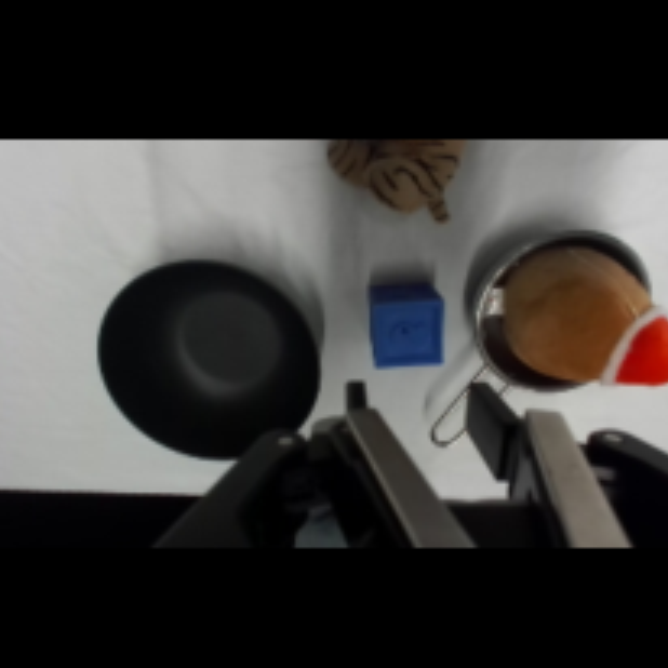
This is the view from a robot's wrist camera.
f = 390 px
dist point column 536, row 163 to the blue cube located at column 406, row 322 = 163mm.
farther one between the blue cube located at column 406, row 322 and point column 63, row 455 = Point column 63, row 455.
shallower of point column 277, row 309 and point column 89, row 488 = Point column 277, row 309.
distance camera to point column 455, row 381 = 381mm.
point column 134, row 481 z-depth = 434mm.
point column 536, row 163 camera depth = 313mm.
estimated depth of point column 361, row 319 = 362mm.
